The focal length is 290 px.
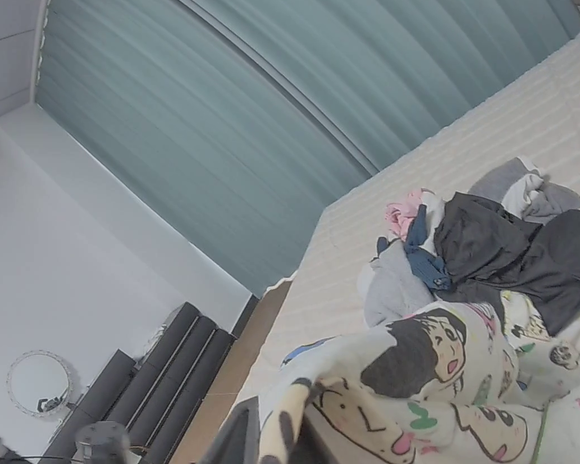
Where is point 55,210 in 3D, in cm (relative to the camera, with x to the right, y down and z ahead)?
(-209.7, -22.3, 212.9)

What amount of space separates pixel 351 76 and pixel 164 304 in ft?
7.503

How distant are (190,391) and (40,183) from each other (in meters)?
2.173

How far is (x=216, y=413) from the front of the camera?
1705 millimetres

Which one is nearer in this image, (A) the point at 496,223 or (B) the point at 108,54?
(A) the point at 496,223

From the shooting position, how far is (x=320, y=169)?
1.749 meters

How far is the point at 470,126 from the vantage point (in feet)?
3.073

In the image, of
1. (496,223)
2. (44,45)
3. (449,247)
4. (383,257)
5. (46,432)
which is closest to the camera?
(496,223)

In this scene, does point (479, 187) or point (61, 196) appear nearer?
point (479, 187)

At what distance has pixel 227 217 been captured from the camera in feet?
7.307

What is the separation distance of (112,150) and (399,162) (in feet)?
7.132

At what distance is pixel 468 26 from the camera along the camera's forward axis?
1.043m

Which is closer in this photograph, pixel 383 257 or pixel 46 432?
pixel 383 257

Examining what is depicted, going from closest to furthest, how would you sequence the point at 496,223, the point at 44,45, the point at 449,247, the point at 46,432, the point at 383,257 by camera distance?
the point at 496,223
the point at 449,247
the point at 383,257
the point at 46,432
the point at 44,45

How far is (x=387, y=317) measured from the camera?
559mm

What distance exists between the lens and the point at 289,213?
80.56 inches

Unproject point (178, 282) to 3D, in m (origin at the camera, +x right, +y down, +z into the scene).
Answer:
(-0.926, 0.415, 2.284)

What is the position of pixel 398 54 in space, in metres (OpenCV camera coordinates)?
(0.521, -0.830, 1.227)

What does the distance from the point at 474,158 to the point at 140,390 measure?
2257mm

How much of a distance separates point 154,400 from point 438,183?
2.127m

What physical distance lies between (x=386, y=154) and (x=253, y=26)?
0.963 metres

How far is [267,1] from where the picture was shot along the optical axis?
3.996 ft

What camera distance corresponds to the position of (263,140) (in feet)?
5.708
